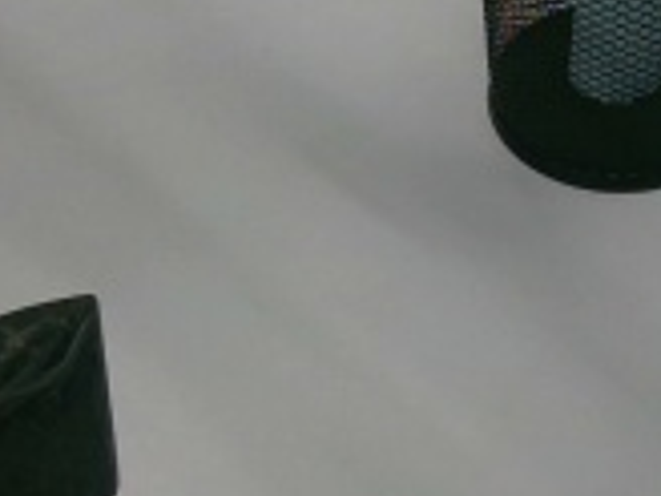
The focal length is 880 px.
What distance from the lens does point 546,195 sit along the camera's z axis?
10.08 inches

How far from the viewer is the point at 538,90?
238mm

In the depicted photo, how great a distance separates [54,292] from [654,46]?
0.604 feet

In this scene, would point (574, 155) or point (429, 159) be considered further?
point (429, 159)

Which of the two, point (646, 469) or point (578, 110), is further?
point (578, 110)

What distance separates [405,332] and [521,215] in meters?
0.051

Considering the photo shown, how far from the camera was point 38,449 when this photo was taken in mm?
73

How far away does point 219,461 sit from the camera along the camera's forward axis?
226 millimetres

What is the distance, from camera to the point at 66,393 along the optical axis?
0.252 ft

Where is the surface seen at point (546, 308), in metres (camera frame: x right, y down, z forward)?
(0.059, 0.016, 0.233)

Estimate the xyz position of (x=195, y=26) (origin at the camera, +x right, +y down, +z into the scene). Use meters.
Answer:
(-0.049, -0.083, 0.339)

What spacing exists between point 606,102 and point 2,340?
0.614 ft

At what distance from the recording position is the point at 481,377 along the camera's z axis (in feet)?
0.735

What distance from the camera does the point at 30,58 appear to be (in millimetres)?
345

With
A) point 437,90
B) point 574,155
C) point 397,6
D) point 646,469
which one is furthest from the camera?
point 397,6

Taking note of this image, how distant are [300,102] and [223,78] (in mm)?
33

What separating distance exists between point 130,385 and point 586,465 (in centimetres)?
12.3

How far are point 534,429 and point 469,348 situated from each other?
0.029 meters

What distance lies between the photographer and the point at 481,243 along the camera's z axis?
0.251 m

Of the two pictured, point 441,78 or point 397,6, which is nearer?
point 441,78

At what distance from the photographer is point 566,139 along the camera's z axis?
0.243 metres

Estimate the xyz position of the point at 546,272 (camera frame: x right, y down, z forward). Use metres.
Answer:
(0.061, 0.007, 0.239)

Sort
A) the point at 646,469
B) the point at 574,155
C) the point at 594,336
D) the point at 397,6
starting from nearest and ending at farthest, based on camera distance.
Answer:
the point at 646,469 < the point at 594,336 < the point at 574,155 < the point at 397,6
